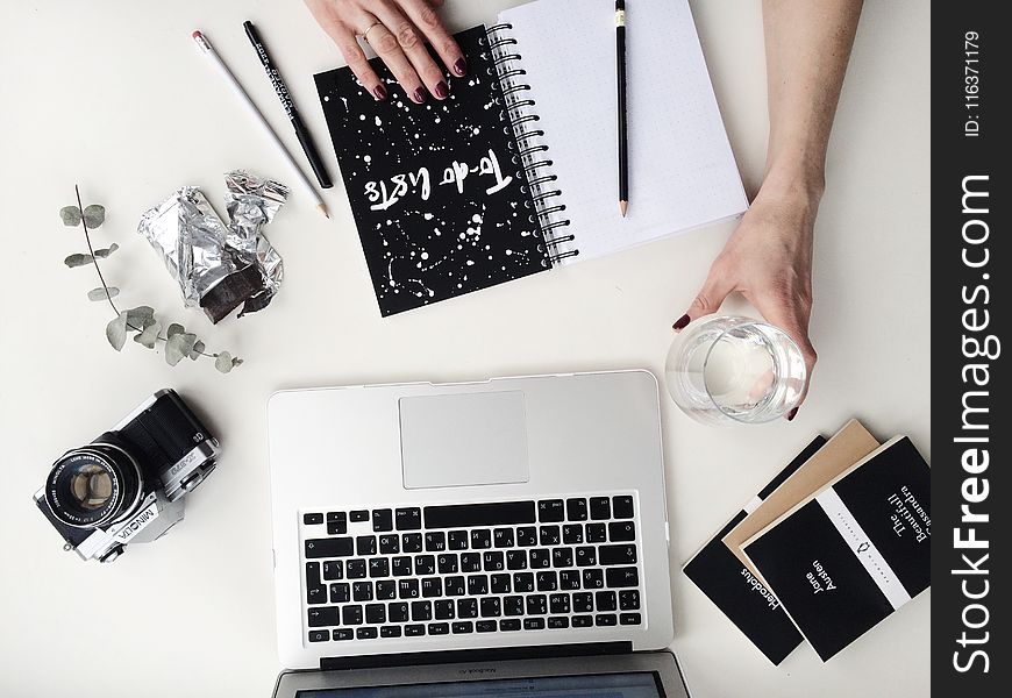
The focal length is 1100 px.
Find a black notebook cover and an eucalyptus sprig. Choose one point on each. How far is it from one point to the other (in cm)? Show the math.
Black notebook cover: at (433, 183), depth ≈ 88.5 cm
Eucalyptus sprig: at (139, 313), depth ≈ 87.3 cm
Gap across the image ≈ 25.4 cm
Depth gap = 88.5 − 87.3 = 1.2 cm
Total distance = √(gap across the image² + depth gap²) = √(25.4² + 1.2²) = 25.4 cm
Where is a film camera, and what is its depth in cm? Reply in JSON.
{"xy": [129, 478], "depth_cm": 82.0}
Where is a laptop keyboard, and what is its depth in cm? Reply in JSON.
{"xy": [471, 569], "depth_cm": 87.0}
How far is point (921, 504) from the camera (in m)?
0.880
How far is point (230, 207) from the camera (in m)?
0.889
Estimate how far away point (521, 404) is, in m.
0.880
